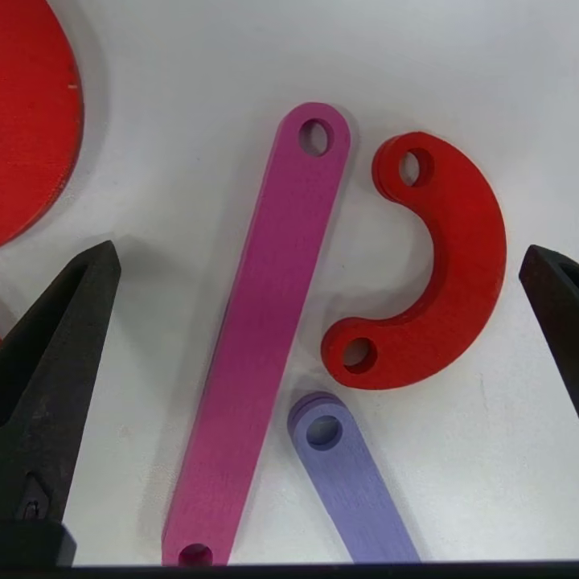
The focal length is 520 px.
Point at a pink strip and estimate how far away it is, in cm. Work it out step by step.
Location: (301, 175)
Opposite edges: (222, 327), (290, 347)
Size in pixels = sqrt((290 - 222)^2 + (347 - 327)^2) = 71 px
True size: about 1.8 cm
Depth = focal length * true size / size in pixels = 520 * 1.8 / 71 = 13.2 cm
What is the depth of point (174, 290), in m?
0.132
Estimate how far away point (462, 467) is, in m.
0.160
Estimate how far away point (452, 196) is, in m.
0.138
